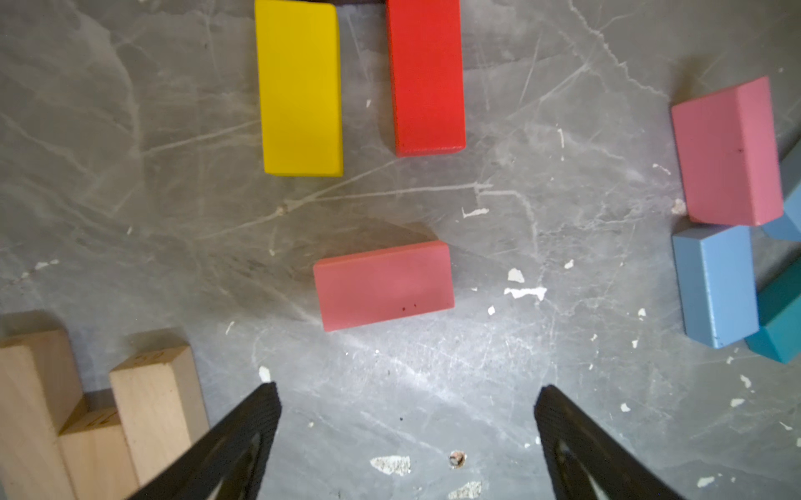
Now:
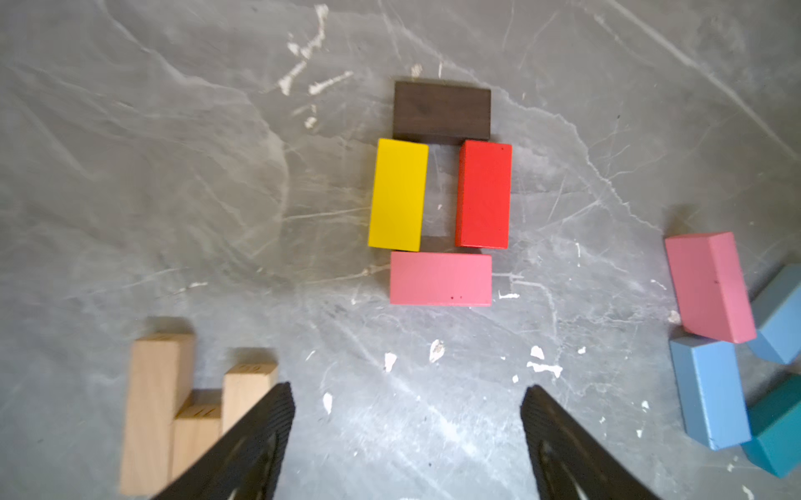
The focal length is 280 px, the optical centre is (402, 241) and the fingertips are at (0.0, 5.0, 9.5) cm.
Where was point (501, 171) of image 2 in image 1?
[447, 36]
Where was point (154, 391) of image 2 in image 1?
[16, 409]
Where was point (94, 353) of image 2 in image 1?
out of view
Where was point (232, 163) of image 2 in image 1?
[36, 77]
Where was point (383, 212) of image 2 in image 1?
[279, 119]
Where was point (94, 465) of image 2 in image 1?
out of view
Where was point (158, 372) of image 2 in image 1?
[12, 386]
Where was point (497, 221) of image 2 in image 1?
[448, 113]
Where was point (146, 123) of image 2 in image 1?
out of view
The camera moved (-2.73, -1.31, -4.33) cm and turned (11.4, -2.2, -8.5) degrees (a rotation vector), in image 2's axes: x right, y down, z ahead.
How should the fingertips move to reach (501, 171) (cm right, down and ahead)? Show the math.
In image 1: (447, 36)
Lens distortion: small
Without the rotation = (447, 36) rotated by (-11.4, 2.2, 8.5) degrees = (476, 119)
Parallax in y = 119 - 171 = -52 px
Pixels from centre = 119 - 241 = -122 px
Depth = (focal length * move down - pixels from centre * move ahead) / parallax = (280 * (-1.31) - (-122) * (-4.33)) / (-52) = (-366.8 - 528.26) / (-52) = -895.06 / (-52) = 17.2 cm
Right of the camera ≈ 6.1 cm
Down from the camera ≈ -4.1 cm
From the fingertips = (right, down, depth) - fingertips = (6.1, -4.1, 17.2) - (0.0, 5.0, 9.5) = (6.1, -9.1, 7.7) cm
Between the fingers? no
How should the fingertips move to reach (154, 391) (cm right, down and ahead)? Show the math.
In image 1: (16, 409)
Lens distortion: small
Without the rotation = (16, 409) rotated by (-11.4, 2.2, 8.5) degrees = (-26, 416)
Parallax in x = -26 - 154 = -180 px
Pixels from centre = -26 - 402 = -428 px
Depth = (focal length * move right - pixels from centre * move ahead) / parallax = (280 * (-2.73) - (-428) * (-4.33)) / (-180) = (-764.4 - 1853.24) / (-180) = -2617.64 / (-180) = 14.5 cm
Right of the camera ≈ -12.9 cm
Down from the camera ≈ 7.3 cm
From the fingertips = (right, down, depth) - fingertips = (-12.9, 7.3, 14.5) - (0.0, 5.0, 9.5) = (-12.9, 2.3, 5.0) cm
Between the fingers? no
